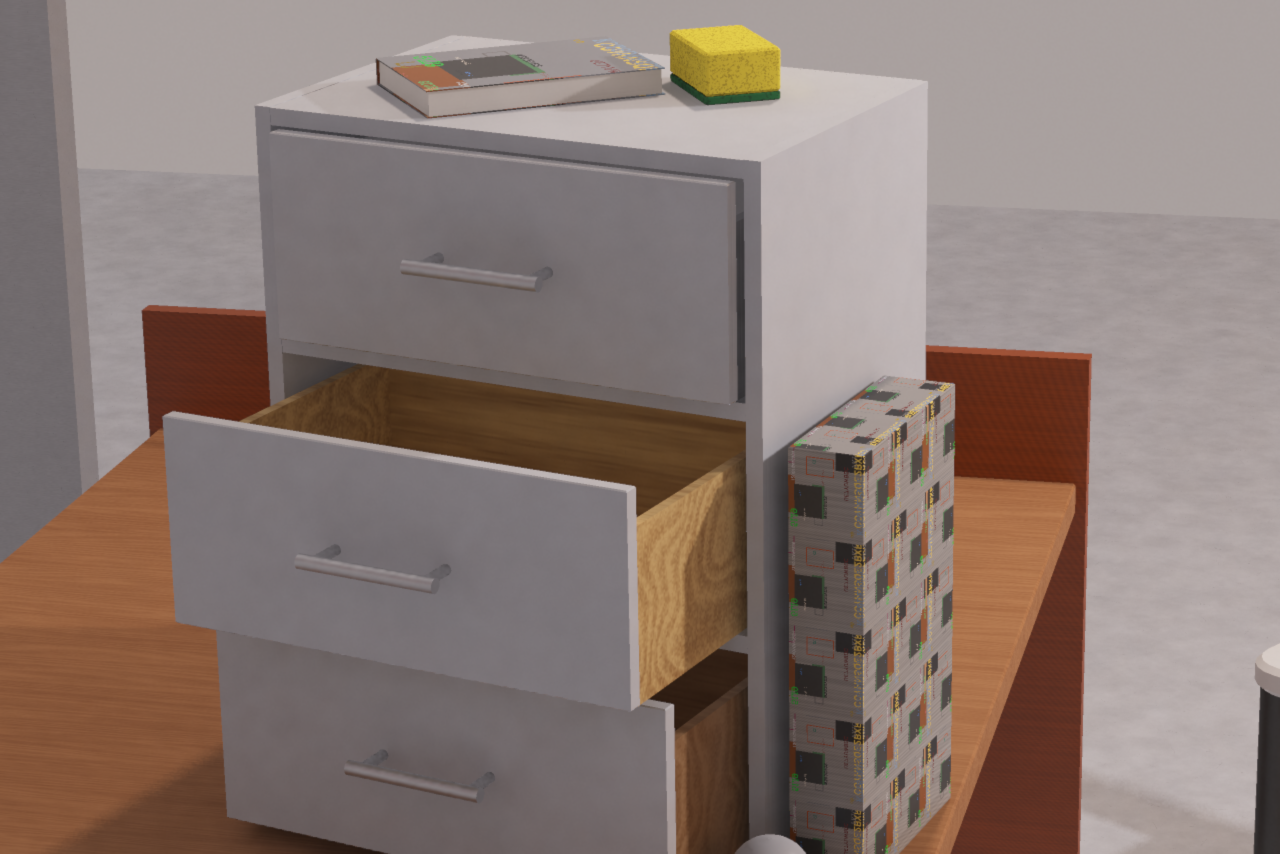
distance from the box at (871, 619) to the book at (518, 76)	0.5 meters.
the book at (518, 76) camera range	2.5 meters.
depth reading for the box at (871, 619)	2.4 meters.
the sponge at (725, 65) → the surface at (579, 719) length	0.5 meters.
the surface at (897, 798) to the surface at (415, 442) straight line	0.5 meters.
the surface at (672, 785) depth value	2.3 meters.
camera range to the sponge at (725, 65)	2.4 meters.
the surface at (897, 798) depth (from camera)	2.5 meters.
